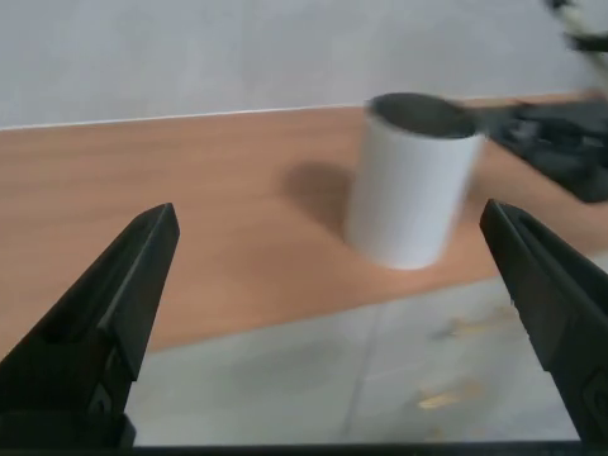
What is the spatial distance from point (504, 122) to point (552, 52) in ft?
1.104

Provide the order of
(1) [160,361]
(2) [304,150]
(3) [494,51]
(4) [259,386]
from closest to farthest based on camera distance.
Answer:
(1) [160,361] < (4) [259,386] < (2) [304,150] < (3) [494,51]

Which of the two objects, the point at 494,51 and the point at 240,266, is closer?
the point at 240,266

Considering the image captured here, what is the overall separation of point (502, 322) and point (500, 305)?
45 millimetres

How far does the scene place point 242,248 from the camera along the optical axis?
0.560 metres

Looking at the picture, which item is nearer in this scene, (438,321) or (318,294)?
(318,294)

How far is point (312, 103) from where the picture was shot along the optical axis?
0.985 meters

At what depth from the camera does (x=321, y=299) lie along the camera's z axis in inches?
19.80

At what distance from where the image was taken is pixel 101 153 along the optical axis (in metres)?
0.727

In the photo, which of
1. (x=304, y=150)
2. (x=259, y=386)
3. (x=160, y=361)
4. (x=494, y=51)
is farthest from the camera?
(x=494, y=51)

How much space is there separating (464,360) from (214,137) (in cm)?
65.3

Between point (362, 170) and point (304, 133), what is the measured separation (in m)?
0.384

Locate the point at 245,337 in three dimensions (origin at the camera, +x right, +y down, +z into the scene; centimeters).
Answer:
(-6.8, 12.5, 46.5)

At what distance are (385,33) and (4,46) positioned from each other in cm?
75.7

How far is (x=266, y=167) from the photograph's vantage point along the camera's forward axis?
0.733 m

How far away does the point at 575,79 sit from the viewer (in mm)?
1235

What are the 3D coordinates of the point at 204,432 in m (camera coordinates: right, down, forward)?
(-0.155, 0.318, 0.630)

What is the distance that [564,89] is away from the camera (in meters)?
1.246

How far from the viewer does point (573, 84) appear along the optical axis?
4.076ft

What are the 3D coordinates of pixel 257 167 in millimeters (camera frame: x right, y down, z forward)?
(-83, -106, 731)

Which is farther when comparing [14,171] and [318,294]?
[14,171]

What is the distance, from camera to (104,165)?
2.290 ft

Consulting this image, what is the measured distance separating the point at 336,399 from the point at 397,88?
29.43 inches
